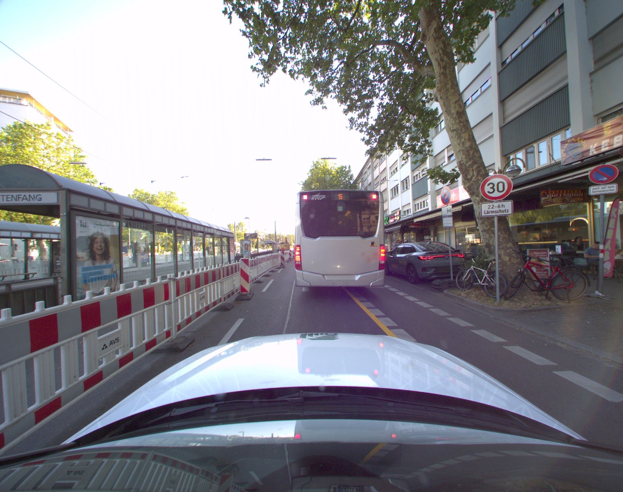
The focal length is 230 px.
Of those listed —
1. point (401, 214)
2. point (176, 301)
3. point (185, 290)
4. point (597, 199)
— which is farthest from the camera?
point (401, 214)

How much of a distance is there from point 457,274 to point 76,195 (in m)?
9.71

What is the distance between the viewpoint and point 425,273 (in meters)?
8.36

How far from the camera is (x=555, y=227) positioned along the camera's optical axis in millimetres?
15818

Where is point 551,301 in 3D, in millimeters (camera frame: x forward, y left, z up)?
(5283, -5341, -1263)

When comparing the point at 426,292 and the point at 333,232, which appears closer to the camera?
the point at 333,232

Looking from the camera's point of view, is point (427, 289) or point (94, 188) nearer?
point (94, 188)

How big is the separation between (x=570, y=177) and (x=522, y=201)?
4444 mm

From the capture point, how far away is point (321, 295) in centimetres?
636

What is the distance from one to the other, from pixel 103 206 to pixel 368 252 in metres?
6.52

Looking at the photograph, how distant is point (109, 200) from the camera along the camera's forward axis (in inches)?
219

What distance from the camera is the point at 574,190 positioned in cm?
848

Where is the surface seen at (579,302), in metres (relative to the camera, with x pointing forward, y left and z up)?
(5.03, -5.70, -1.24)

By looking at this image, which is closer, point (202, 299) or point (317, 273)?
point (202, 299)

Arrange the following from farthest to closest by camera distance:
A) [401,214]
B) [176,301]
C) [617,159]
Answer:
1. [401,214]
2. [617,159]
3. [176,301]

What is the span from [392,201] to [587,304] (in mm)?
25564

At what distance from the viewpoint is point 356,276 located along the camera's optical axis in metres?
6.40

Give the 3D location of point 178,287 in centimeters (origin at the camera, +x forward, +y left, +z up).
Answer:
(379, 223, -69)

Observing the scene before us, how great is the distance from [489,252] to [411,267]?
3134 mm

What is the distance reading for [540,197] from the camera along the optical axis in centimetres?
840

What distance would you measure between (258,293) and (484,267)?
6.61 m

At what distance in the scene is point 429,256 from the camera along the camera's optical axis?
809 centimetres

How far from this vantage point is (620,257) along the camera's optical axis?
703 centimetres
